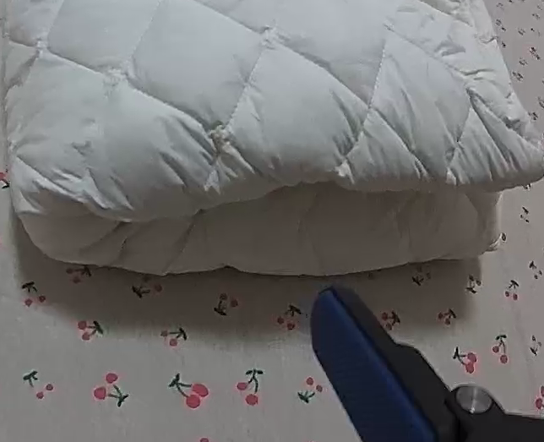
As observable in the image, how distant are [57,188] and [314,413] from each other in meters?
0.151

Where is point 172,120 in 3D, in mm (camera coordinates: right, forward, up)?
(-32, 163, 32)

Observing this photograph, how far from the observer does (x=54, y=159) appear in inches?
6.56

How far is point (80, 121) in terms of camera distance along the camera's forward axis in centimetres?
16.3

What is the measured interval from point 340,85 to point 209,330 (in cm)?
12.2

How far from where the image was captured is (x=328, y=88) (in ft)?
0.574

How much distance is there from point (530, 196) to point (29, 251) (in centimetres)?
32.7

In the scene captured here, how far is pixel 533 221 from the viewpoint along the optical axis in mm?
331

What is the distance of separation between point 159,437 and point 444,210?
0.545ft

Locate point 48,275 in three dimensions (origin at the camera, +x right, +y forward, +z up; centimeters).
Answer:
(-10.1, 22.3, -2.7)

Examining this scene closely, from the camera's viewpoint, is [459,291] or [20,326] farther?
[459,291]

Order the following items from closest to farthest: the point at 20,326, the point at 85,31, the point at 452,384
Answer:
the point at 85,31 → the point at 20,326 → the point at 452,384

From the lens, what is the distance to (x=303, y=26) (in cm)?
18.4

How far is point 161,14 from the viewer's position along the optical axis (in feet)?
0.570

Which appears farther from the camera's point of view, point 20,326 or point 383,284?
point 383,284

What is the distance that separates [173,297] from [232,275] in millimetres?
31

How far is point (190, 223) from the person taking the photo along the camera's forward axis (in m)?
0.214

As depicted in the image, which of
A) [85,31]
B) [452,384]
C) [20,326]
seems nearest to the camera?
[85,31]

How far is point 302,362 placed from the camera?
9.40 inches

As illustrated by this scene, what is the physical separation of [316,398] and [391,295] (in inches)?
2.69

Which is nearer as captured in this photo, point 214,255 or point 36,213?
point 36,213

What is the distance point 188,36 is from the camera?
171mm

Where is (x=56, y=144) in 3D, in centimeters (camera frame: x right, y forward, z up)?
(-7.4, 16.7, 2.6)
